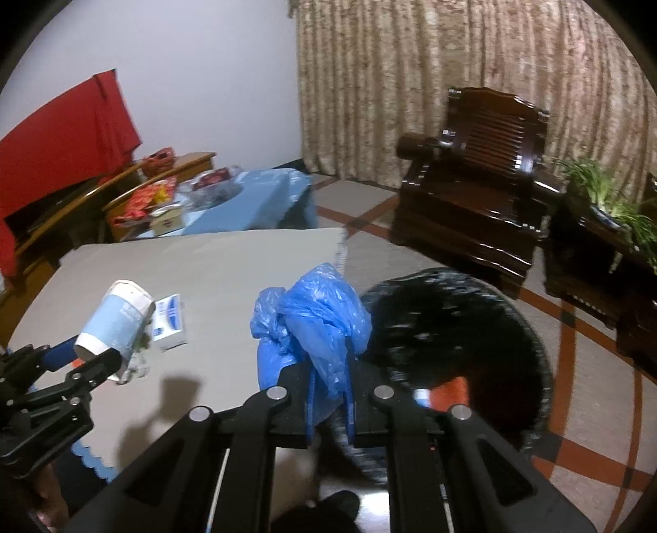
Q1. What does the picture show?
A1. Black gripper jaws hold a crumpled blue plastic bag near a black-lined bin, in a room with a table, dark wooden furniture and patterned curtains.

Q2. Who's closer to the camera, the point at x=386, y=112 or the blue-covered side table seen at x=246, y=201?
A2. I'd say the blue-covered side table seen at x=246, y=201.

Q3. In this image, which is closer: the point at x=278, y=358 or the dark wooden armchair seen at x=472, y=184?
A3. The nearer one is the point at x=278, y=358.

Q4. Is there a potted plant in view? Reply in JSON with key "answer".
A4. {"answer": "yes"}

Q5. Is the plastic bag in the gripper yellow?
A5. No, it's blue.

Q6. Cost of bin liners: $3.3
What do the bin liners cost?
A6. $3.3

